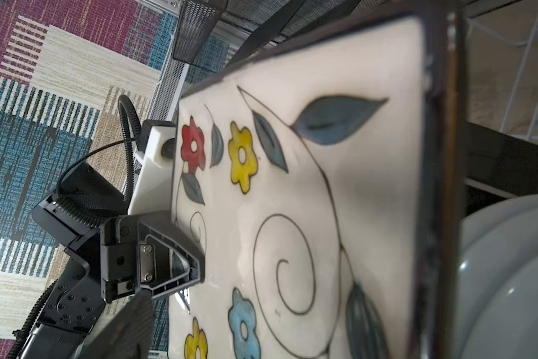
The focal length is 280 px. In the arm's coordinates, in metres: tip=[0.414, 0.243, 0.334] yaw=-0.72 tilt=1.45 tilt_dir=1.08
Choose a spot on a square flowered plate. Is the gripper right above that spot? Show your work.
Square flowered plate: at (316, 179)
Where the gripper would land: (298, 318)
Error right in the image ~ 0.041 m
Error up in the image ~ 0.025 m
Image right, in the arm's axes = (cos(yaw), sin(yaw)) = (cos(-0.72), sin(-0.72)) = (0.752, -0.659)
Image up, in the arm's axes = (-sin(yaw), cos(yaw)) = (0.659, 0.752)
Move = error right * image right + error up * image up = 0.041 * (0.752, -0.659) + 0.025 * (0.659, 0.752) = (0.047, -0.008) m
Target = tip + move = (0.414, 0.243) + (0.047, -0.008) = (0.461, 0.235) m
Distance to move = sqrt(0.047**2 + (-0.008)**2) = 0.048 m
Lined up (within 0.02 m)? 0.048 >= 0.02, so no
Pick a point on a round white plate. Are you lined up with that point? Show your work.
Round white plate: at (532, 311)
Where the gripper would land: (298, 318)
Error right in the image ~ 0.026 m
Error up in the image ~ 0.011 m
Image right, in the arm's axes = (cos(yaw), sin(yaw)) = (cos(-0.72), sin(-0.72)) = (0.752, -0.659)
Image up, in the arm's axes = (-sin(yaw), cos(yaw)) = (0.659, 0.752)
Move = error right * image right + error up * image up = 0.026 * (0.752, -0.659) + 0.011 * (0.659, 0.752) = (0.027, -0.009) m
Target = tip + move = (0.414, 0.243) + (0.027, -0.009) = (0.441, 0.234) m
Distance to move = sqrt(0.027**2 + (-0.009)**2) = 0.028 m
Lined up (within 0.02 m)? 0.028 >= 0.02, so no
